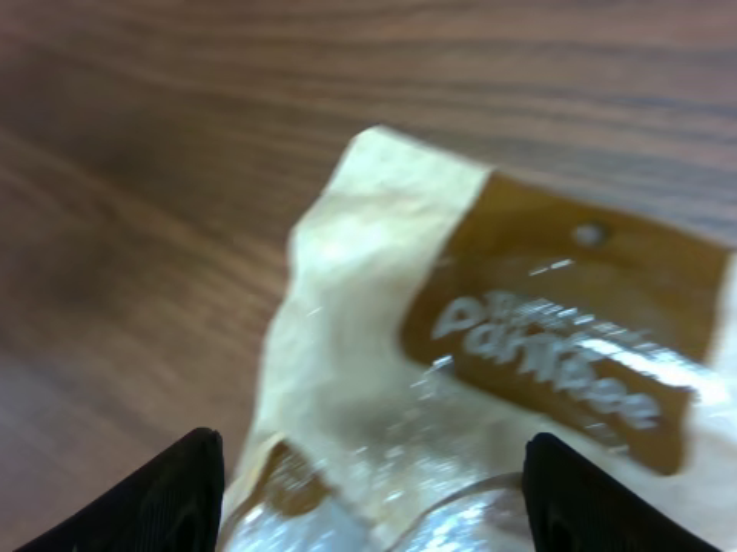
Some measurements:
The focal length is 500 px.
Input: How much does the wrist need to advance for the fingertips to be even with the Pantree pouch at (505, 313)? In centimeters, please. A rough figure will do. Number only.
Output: 4
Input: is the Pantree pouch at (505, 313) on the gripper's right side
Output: yes
